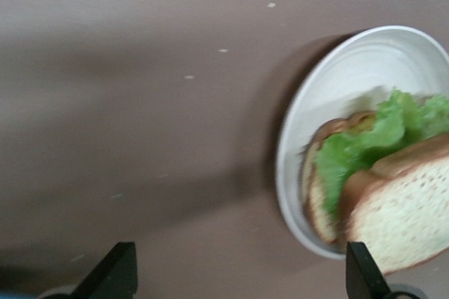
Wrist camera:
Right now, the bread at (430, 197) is 172 mm from the gripper tips.
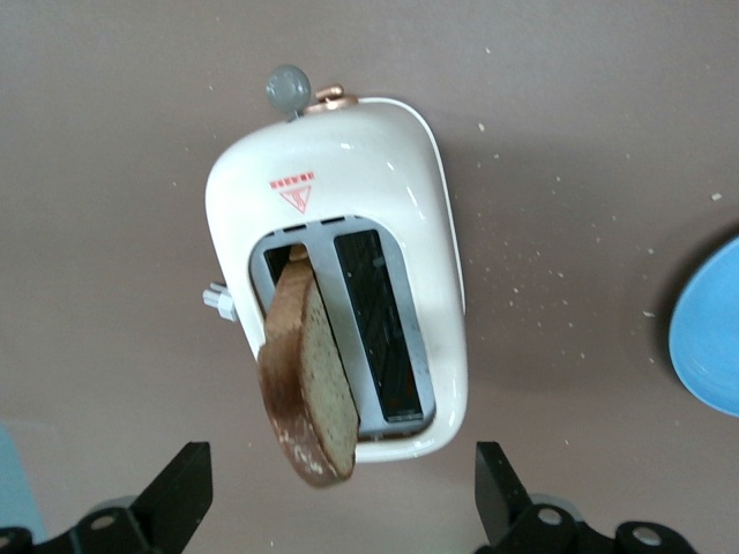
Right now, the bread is 46 mm from the gripper tips.
